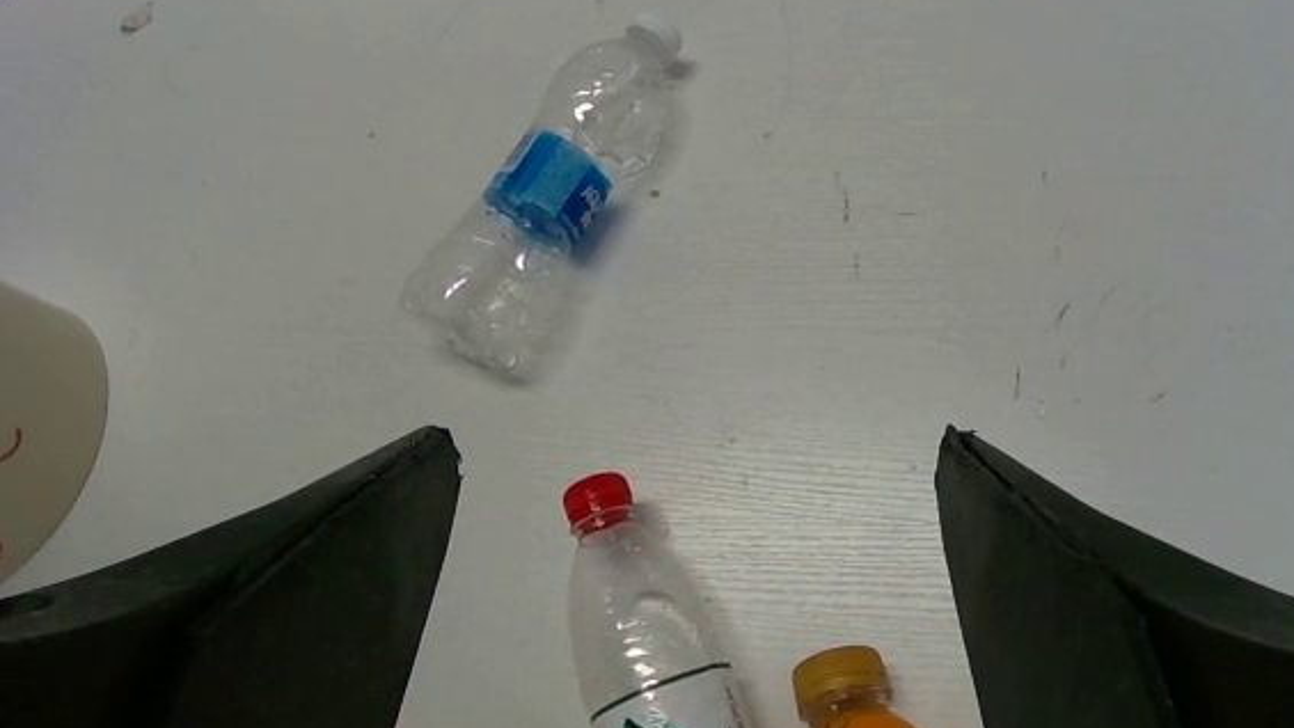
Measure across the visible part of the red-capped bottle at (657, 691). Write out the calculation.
Physical span ≈ 6.1 cm
Endpoints: (589, 712), (731, 669)
Span in pixels = √((731 − 589)² + (712 − 669)²) = 148 px
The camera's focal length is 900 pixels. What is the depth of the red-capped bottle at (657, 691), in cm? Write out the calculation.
Distance = focal length × physical span ÷ span in pixels = 900 × 6.1 ÷ 148 = 37.1 cm
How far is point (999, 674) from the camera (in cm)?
11.8
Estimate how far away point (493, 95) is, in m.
0.57
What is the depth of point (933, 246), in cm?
47.2
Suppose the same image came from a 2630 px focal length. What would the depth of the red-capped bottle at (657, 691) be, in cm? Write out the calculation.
Distance = focal length × physical span ÷ span in pixels = 2630 × 6.1 ÷ 148 = 108.4 cm
